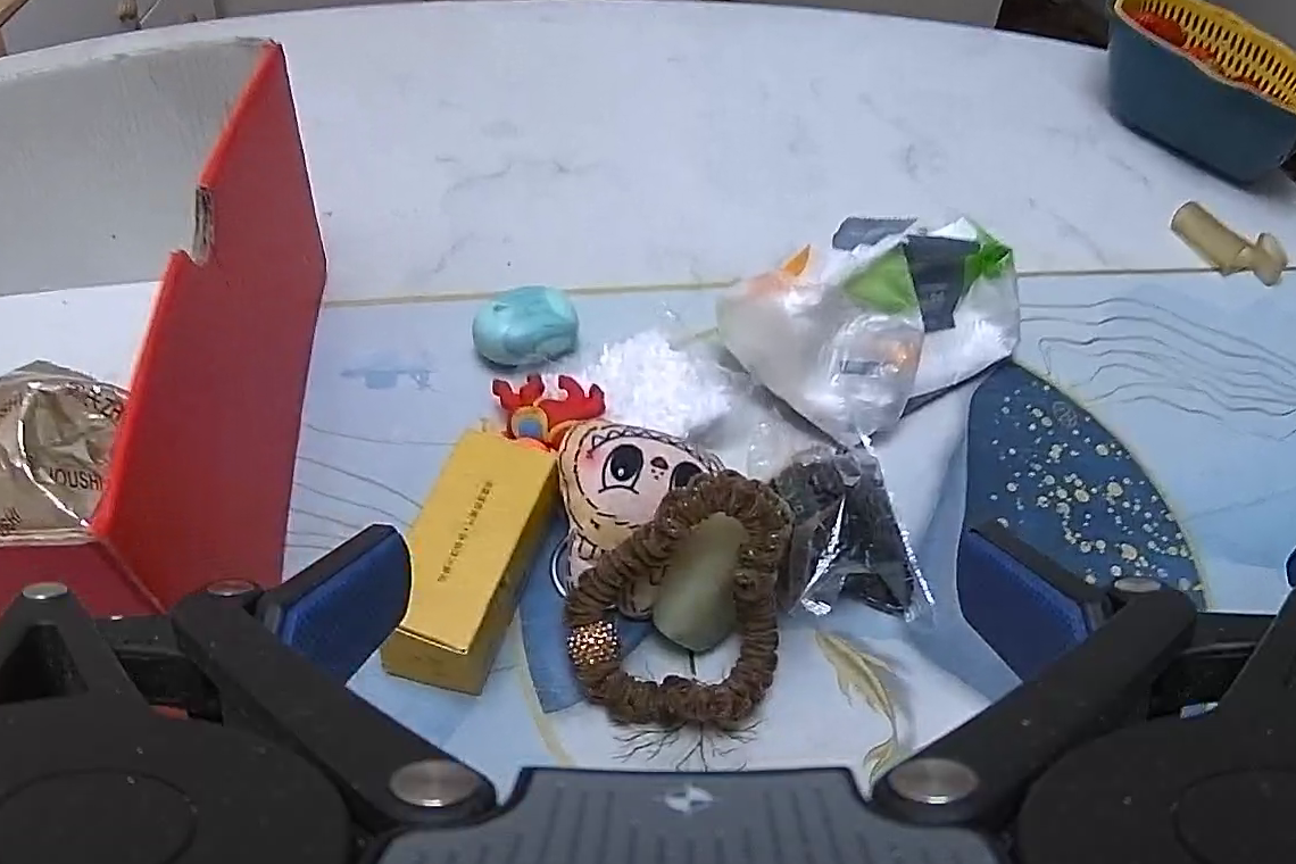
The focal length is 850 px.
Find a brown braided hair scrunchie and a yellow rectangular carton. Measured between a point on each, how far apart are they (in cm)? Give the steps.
Brown braided hair scrunchie: pixel (696, 596), depth ≈ 22.9 cm
Yellow rectangular carton: pixel (474, 562), depth ≈ 22.2 cm
Gap across the image ≈ 6.2 cm
Depth gap = 22.9 - 22.2 = 0.7 cm
Distance = sqrt(gap across the image^2 + depth gap^2) = sqrt(6.2^2 + 0.7^2) = 6.2 cm
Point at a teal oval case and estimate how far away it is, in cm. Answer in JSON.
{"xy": [528, 323], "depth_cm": 30.7}
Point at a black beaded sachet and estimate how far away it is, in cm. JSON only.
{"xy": [855, 528], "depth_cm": 24.7}
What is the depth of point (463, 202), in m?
0.388
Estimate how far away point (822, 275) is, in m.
0.290
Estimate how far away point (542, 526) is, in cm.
25.1
